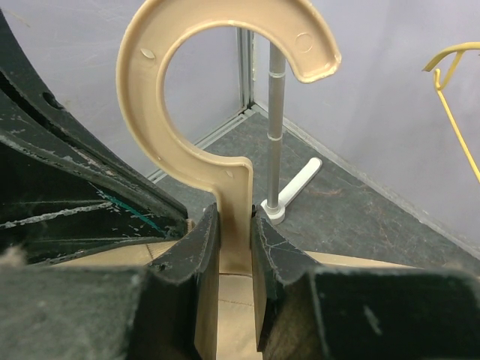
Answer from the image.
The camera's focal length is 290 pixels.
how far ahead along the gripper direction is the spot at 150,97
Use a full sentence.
The spot at 150,97 lies ahead of the gripper tips, along the gripper axis, by 0.9 centimetres.
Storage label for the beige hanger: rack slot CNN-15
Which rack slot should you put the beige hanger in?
The beige hanger should go in rack slot CNN-15.
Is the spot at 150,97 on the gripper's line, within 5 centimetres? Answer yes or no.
no
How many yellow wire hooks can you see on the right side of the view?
There is one yellow wire hook on the right.
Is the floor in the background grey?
Yes, the floor in the background is grey.
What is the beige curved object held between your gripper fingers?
It is a beige plastic hook, like the top of a clothes hanger.
